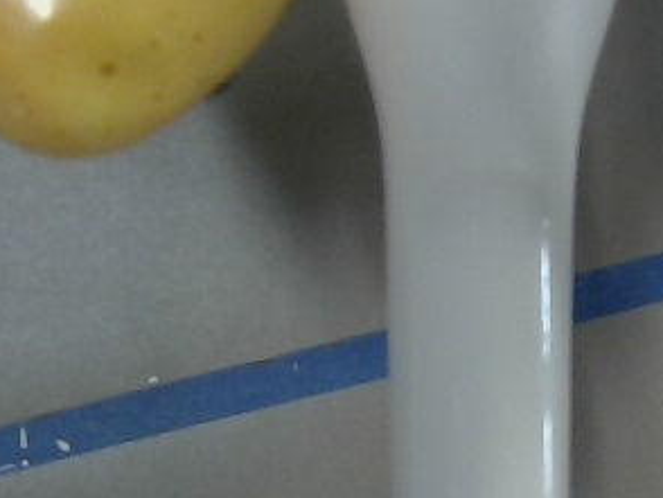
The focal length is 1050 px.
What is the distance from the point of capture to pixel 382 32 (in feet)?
0.417

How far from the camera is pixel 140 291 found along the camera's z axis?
0.589ft

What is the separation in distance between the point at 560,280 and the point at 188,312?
73mm

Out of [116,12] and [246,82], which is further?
[246,82]

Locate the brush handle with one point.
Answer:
(481,291)

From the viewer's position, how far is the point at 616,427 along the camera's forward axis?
0.200 meters

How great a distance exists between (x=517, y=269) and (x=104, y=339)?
8.3 centimetres

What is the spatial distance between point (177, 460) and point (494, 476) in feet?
0.262

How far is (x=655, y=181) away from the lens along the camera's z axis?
7.04 inches

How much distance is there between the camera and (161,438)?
0.629 feet

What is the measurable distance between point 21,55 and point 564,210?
6.7 centimetres

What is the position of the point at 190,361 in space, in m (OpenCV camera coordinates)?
(-0.025, 0.020, 0.186)

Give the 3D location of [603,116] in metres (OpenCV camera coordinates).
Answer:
(0.045, -0.022, 0.173)

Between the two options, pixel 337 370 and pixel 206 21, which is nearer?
pixel 206 21

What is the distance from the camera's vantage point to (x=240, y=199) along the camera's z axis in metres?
0.174

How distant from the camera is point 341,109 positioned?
16.9cm

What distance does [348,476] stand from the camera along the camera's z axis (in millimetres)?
199

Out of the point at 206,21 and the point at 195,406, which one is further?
the point at 195,406
